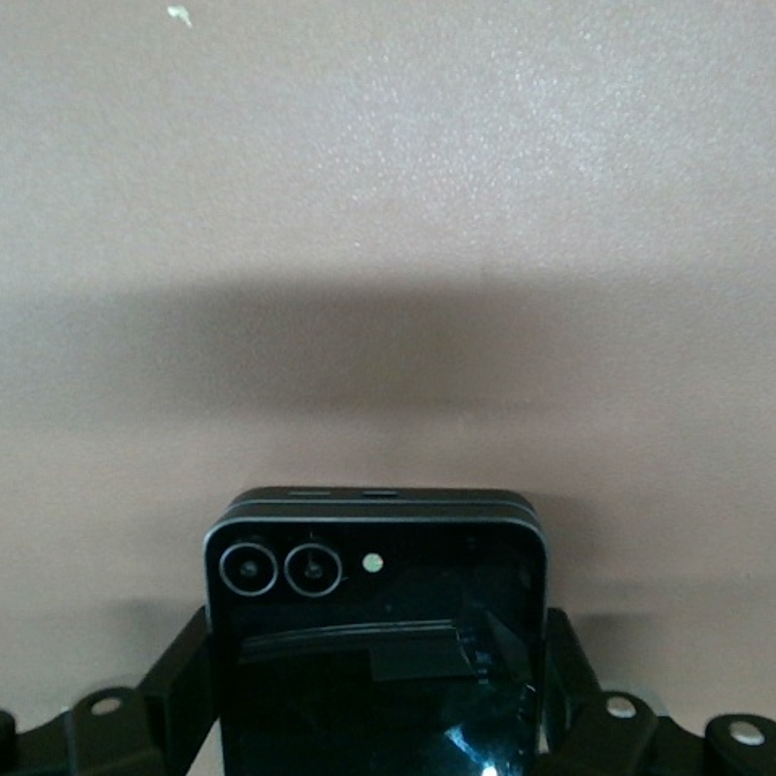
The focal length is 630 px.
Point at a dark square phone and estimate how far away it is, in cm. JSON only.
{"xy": [379, 615], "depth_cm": 12.9}
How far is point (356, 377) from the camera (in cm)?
13.5
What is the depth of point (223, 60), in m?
0.120
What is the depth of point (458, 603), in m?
0.129
